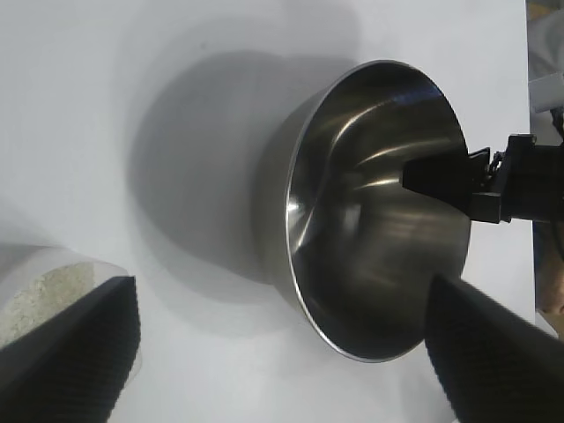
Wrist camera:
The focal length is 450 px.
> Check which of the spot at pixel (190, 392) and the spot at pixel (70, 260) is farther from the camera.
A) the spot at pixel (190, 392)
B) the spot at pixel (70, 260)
A
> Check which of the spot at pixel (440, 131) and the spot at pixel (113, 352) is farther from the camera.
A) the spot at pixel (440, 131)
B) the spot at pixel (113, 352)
A
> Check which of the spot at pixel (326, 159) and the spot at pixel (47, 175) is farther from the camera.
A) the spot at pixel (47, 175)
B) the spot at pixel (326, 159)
B
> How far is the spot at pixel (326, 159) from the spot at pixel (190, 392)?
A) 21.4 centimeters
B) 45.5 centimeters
A
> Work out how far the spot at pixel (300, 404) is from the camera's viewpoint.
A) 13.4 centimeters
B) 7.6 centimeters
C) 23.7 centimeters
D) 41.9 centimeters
D
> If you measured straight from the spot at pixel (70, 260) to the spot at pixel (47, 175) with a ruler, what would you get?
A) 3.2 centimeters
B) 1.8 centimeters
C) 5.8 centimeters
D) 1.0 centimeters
C
